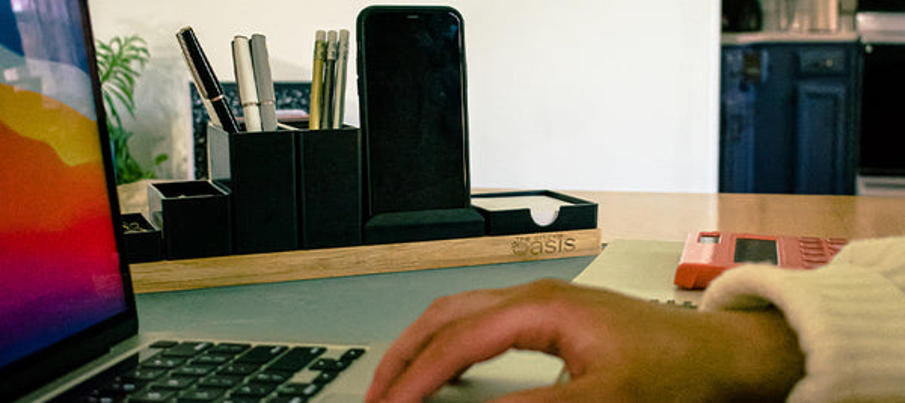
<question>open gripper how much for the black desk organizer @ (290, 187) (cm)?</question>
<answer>roughly 10.1 centimeters</answer>
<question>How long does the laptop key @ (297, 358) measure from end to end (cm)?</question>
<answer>roughly 2.8 centimeters</answer>
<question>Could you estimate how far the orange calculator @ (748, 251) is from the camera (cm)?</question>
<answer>roughly 68.0 centimeters</answer>
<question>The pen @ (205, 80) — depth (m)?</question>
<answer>roughly 0.706 meters</answer>
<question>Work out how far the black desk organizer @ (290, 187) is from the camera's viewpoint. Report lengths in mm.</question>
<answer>roughly 710 millimeters</answer>
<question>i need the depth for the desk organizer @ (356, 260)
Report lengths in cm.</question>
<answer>roughly 71.9 centimeters</answer>
